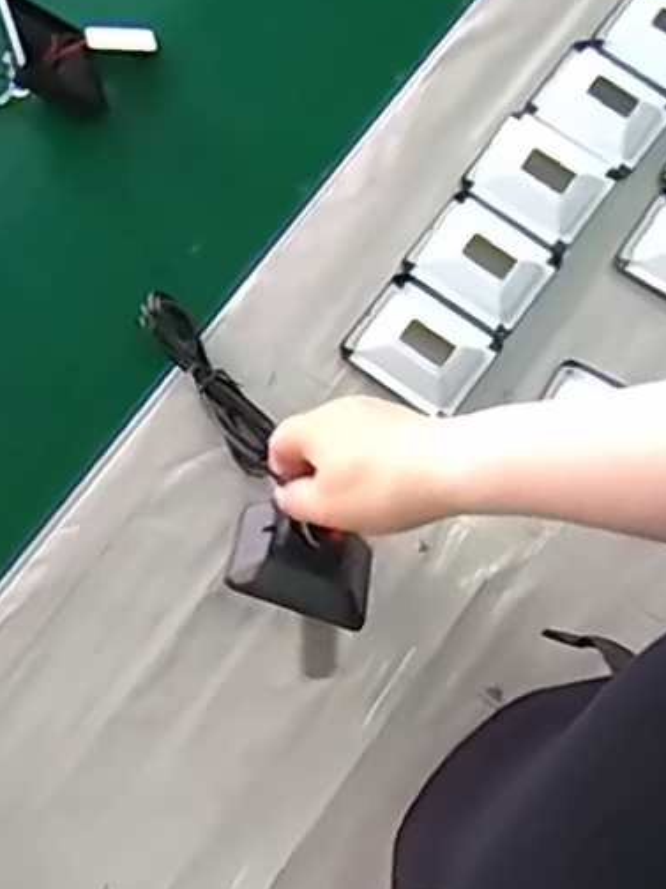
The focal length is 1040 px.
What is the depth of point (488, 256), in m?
0.635
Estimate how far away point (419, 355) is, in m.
0.616
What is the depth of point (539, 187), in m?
0.641
